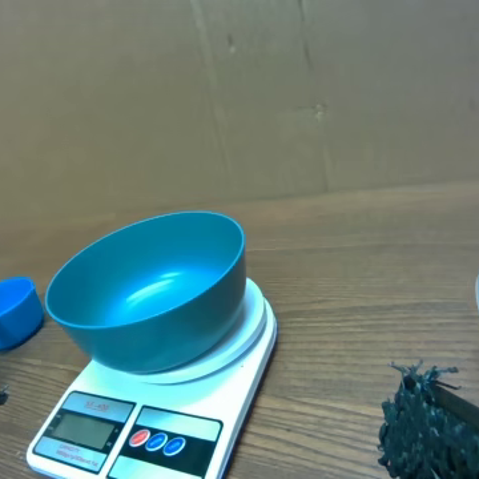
[request] The kitchen scale near (135, 426) doesn't move, so does the blue scoop near (1, 314) have to travel farther from the camera or closer to the camera to get to it?
[reply] closer
[request] hey, is the gripper to the right of the round deep blue plastic bowl near (144, 294) right now? Write 1 for yes and 0 for no.
[reply] 1
[request] In the camera view, which way is the blue scoop near (1, 314) from the round deep blue plastic bowl near (144, 294): left or right?
[reply] left
[request] In the direction the gripper is pointing, would moving 600 mm leave the fingertips short of the round deep blue plastic bowl near (144, 294)? Write 1 for yes and 0 for no.
[reply] 0
[request] To get the kitchen scale near (135, 426) onto the blue scoop near (1, 314), is the required image direction down or up?
[reply] up
[request] So in this shot, is the kitchen scale near (135, 426) right or left of the blue scoop near (1, 314)?
[reply] right
[request] With the round deep blue plastic bowl near (144, 294) as the fixed target, is the kitchen scale near (135, 426) moved down or up in the image?
[reply] up
